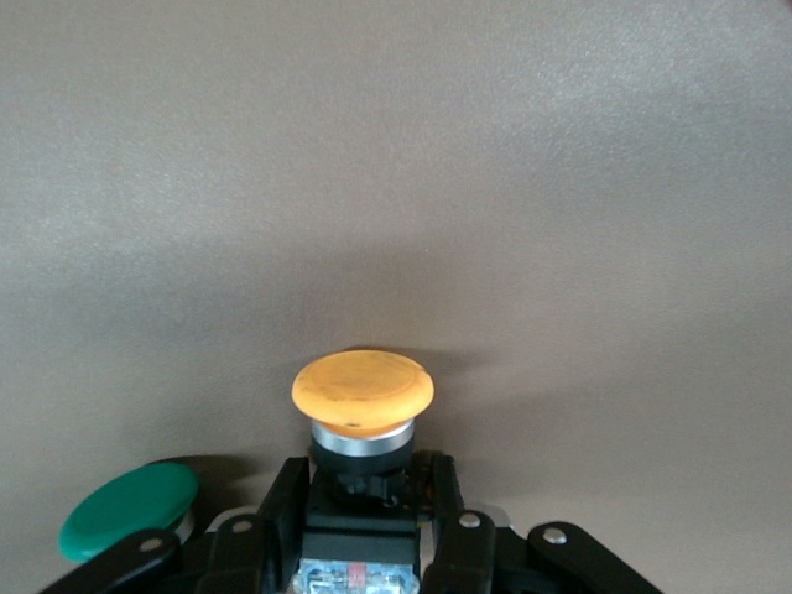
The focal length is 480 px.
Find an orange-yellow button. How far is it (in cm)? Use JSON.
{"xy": [359, 392], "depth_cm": 12.5}
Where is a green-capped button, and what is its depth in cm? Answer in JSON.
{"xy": [152, 495], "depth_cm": 14.7}
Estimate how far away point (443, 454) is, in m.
0.156
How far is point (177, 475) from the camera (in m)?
0.155
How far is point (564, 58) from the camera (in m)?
0.128
